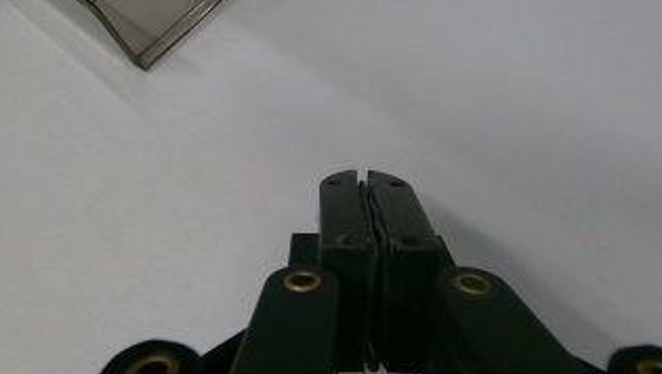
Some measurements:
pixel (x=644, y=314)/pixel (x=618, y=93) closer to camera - Pixel (x=644, y=314)
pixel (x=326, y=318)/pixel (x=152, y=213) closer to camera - Pixel (x=326, y=318)
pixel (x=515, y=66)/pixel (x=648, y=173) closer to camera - Pixel (x=648, y=173)
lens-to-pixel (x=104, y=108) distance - 6.3 inches
